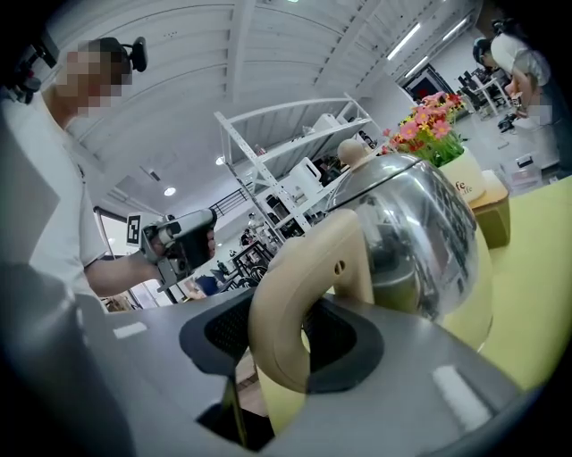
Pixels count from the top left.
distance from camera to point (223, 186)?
6.68 metres, roughly.
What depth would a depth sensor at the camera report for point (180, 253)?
It's about 0.21 metres away.
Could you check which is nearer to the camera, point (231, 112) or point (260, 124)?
Point (260, 124) is closest.
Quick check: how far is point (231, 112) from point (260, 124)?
Looks like 1.09 metres.
